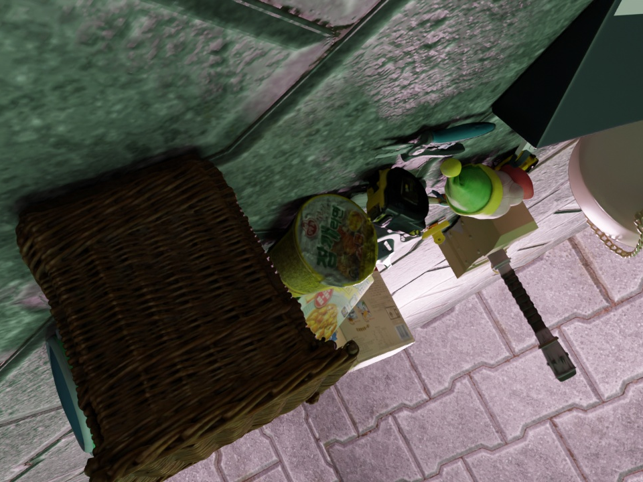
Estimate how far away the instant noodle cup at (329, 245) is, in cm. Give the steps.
Opposite edges: (267, 253), (377, 252)
Real span: about 11.7 cm
Apparent span = sqrt((377 - 267)^2 + (253 - 252)^2) = 110 px
Focal length: about 610 px
Distance from the camera = focal length * real span / apparent span = 610 * 11.7 / 110 = 64.9 cm
